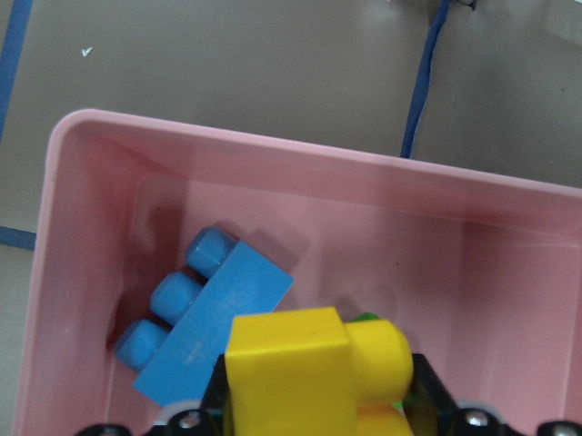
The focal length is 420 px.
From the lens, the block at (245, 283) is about 22.5 cm away.
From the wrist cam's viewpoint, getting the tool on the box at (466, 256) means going up.
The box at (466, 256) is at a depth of 28.1 cm.
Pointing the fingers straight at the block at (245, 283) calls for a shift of 3.8 cm left and 1.6 cm up.
